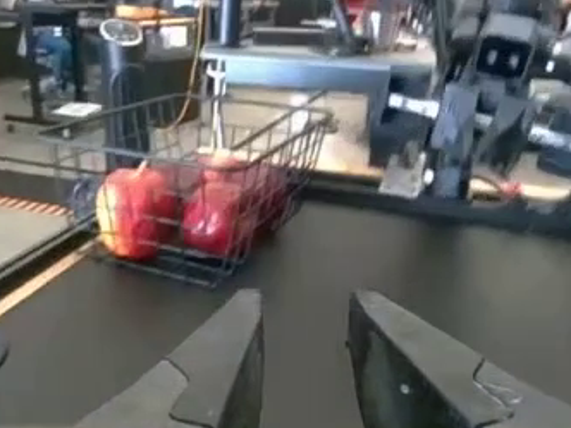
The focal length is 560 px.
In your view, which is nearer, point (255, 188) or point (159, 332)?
point (159, 332)

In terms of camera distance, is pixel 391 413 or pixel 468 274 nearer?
pixel 391 413

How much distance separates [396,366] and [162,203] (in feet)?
1.492

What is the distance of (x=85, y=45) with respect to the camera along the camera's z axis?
3.924m

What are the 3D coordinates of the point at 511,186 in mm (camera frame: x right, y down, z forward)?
(284, -35, 717)

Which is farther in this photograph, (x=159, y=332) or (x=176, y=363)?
(x=159, y=332)

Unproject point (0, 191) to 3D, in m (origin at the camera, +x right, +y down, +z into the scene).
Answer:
(-1.617, -0.127, 3.072)

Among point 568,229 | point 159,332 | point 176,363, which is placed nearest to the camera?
point 176,363

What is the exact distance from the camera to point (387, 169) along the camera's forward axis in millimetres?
751

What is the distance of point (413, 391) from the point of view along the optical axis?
75 millimetres

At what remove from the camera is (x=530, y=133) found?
1.649 feet

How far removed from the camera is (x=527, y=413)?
62 millimetres

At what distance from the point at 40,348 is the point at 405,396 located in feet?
1.288

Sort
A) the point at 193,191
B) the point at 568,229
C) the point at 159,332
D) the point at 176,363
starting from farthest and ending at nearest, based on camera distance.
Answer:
the point at 568,229, the point at 193,191, the point at 159,332, the point at 176,363

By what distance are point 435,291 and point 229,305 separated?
453 mm

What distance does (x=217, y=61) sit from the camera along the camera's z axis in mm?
1062

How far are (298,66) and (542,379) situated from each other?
73.6 centimetres

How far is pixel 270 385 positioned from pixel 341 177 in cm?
43.7

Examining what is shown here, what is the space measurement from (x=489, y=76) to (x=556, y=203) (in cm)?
26.1

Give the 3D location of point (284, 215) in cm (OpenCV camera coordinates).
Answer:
(-0.2, 0.2, 65.1)

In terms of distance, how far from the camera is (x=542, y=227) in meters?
0.678

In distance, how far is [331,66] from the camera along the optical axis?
99.0 centimetres

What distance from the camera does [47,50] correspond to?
3.969 m
